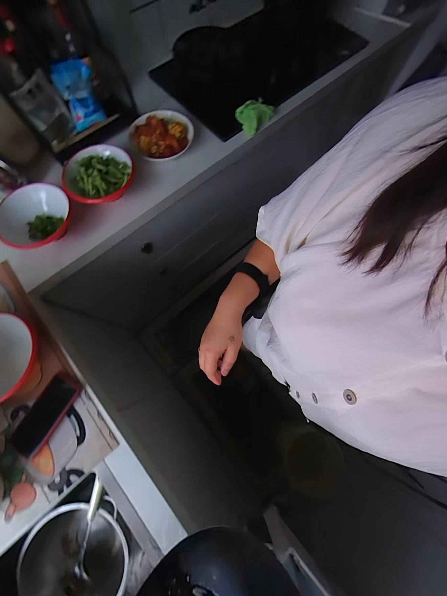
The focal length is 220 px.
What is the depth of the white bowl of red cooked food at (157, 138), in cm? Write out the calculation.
Opposite edges: (129, 135), (194, 135)
Actual size ≈ 20.9 cm
Apparent size = 194 − 129 = 65 px
Depth = focal length × actual size ÷ apparent size = 220 × 20.9 ÷ 65 = 70.7 cm
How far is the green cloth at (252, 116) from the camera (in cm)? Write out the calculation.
Opposite edges: (244, 133), (273, 106)
Actual size ≈ 12.9 cm
Apparent size = √((273 − 244)² + (133 − 106)²) = 40 px
Depth = focal length × actual size ÷ apparent size = 220 × 12.9 ÷ 40 = 71.0 cm
